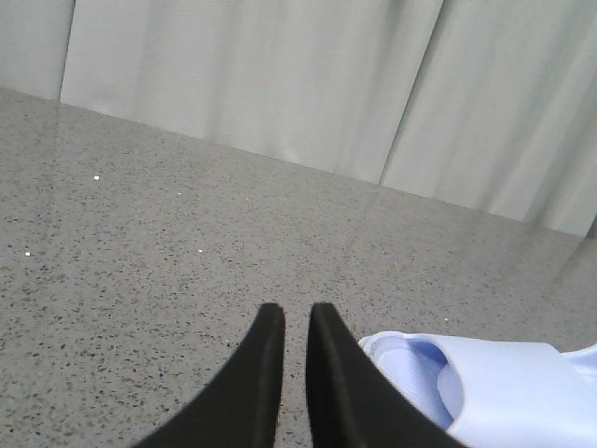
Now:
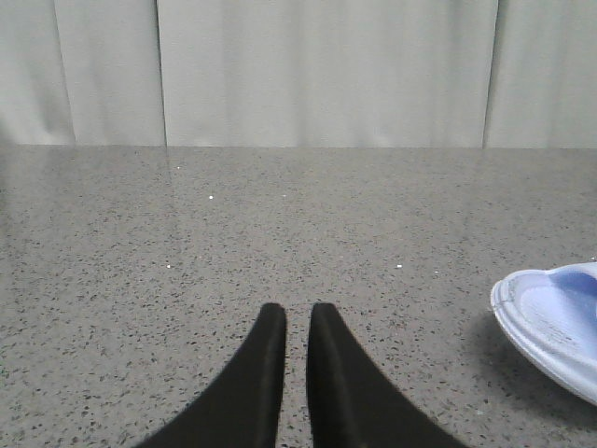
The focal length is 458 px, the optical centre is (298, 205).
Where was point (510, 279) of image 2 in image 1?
[373, 341]
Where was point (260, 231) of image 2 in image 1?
[143, 230]
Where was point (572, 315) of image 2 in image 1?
[416, 382]
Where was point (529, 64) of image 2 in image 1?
[434, 120]
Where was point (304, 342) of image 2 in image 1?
[162, 369]
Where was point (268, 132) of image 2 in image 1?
[177, 117]
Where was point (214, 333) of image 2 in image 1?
[62, 346]
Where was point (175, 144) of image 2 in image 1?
[70, 102]
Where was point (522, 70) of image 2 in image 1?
[428, 124]
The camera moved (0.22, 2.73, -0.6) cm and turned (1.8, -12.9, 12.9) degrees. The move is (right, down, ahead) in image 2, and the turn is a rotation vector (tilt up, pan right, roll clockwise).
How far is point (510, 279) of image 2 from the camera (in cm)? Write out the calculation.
Same point in image 1: (373, 341)
Lens distortion: small
Without the rotation = (373, 341) rotated by (-1.8, 12.9, -12.9) degrees = (519, 333)
Shift in y = 333 - 279 = 54 px
Pixels from centre = 333 - 205 = 128 px
Depth = (focal length * move down - pixels from centre * move ahead) / shift = (458 * 2.73 - 128 * (-0.6)) / 54 = (1250.34 - (-76.8)) / 54 = 1327.14 / 54 = 24.6 cm
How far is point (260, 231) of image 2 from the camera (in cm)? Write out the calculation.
Same point in image 1: (143, 230)
Lens distortion: small
Without the rotation = (143, 230) rotated by (-1.8, 12.9, -12.9) degrees = (261, 264)
Shift in y = 264 - 231 = 33 px
Pixels from centre = 264 - 205 = 59 px
Depth = (focal length * move down - pixels from centre * move ahead) / shift = (458 * 2.73 - 59 * (-0.6)) / 33 = (1250.34 - (-35.4)) / 33 = 1285.74 / 33 = 39.0 cm
